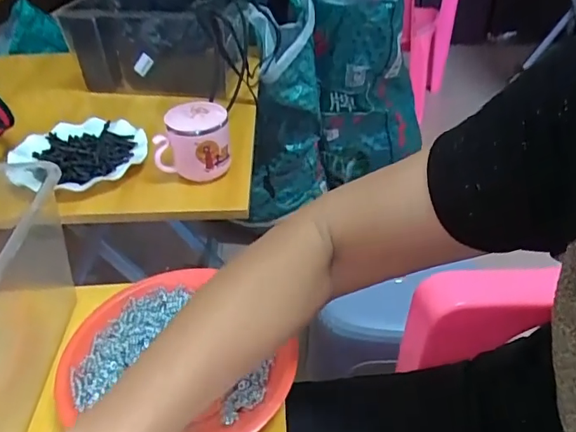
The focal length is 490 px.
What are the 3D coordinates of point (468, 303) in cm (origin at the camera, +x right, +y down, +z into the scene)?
(17.2, 8.3, 47.2)

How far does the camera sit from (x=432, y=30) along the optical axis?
1.61 m

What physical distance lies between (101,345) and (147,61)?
0.58m

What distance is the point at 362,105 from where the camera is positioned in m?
1.20

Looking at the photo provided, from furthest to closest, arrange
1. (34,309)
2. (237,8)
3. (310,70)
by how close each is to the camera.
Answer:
(310,70), (237,8), (34,309)

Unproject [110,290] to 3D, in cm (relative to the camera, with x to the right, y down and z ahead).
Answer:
(-18.4, 7.8, 51.3)

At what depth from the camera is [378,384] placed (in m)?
0.50

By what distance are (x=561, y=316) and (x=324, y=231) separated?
5.86 inches

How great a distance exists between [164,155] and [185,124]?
5.0 cm

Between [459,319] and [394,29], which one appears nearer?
[459,319]

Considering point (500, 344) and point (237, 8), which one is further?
point (237, 8)

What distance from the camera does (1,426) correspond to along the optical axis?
377 mm

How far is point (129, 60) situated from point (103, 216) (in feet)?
1.28

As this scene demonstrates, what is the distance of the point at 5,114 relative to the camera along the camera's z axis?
28.65 inches

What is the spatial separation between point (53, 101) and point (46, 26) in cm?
46.8

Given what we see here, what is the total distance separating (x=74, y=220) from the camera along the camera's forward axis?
0.63m

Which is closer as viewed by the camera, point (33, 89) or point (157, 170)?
point (157, 170)

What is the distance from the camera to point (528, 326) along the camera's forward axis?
50.9 centimetres

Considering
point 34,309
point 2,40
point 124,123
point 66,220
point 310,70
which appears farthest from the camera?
point 2,40

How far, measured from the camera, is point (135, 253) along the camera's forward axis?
3.929ft

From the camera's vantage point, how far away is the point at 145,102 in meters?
0.96

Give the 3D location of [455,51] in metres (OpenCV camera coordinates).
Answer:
(0.631, -0.620, 1.871)

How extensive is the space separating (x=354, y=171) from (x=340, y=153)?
0.09 m
